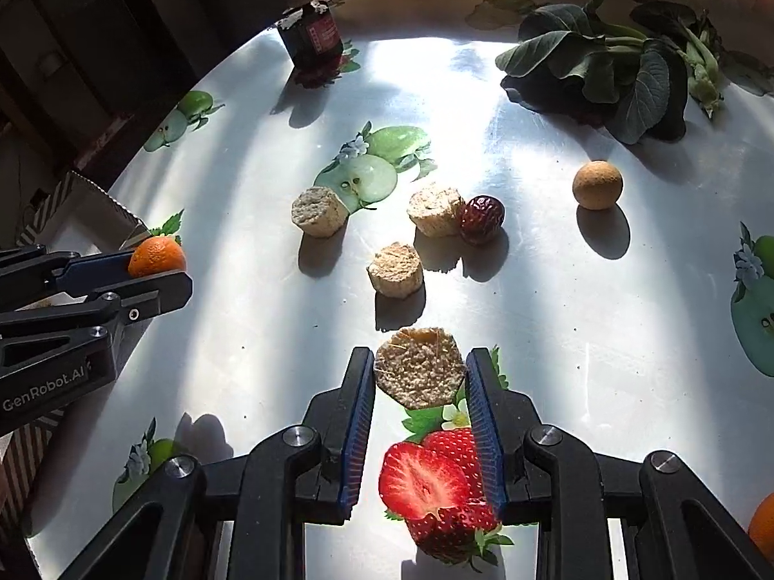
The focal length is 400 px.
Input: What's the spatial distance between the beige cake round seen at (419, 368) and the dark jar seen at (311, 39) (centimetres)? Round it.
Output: 35 centimetres.
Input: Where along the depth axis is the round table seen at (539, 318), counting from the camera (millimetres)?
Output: 180 millimetres.
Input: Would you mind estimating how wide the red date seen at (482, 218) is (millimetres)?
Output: 22 millimetres.
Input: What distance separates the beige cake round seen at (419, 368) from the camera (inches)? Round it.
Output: 4 inches.
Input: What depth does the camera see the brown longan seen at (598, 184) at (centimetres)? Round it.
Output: 19 centimetres.
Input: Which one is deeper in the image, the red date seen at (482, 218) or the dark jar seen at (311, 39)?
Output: The dark jar.
